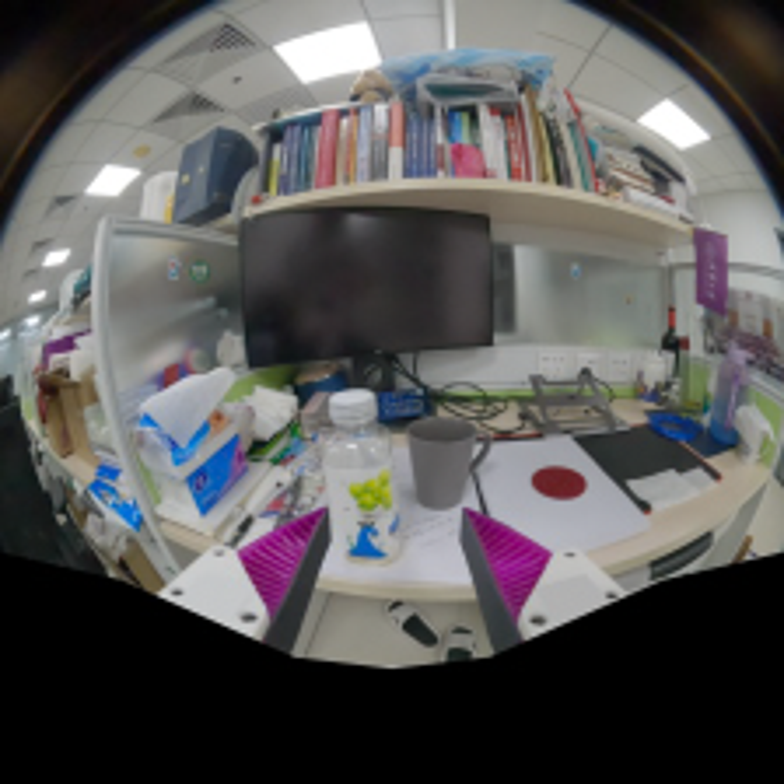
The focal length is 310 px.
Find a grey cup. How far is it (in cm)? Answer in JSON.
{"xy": [442, 460], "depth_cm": 34.4}
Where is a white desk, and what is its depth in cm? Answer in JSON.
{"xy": [414, 554], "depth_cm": 30.0}
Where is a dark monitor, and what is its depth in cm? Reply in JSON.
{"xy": [365, 281], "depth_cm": 58.0}
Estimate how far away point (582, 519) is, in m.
0.299
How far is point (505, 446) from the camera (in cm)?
50.9
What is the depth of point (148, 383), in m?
0.390
